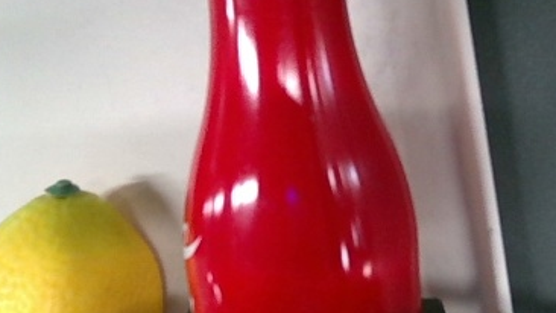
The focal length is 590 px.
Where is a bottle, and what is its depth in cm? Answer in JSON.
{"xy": [303, 260], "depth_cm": 10.6}
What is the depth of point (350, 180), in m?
0.108
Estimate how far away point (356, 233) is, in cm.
10.8
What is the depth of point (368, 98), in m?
0.115
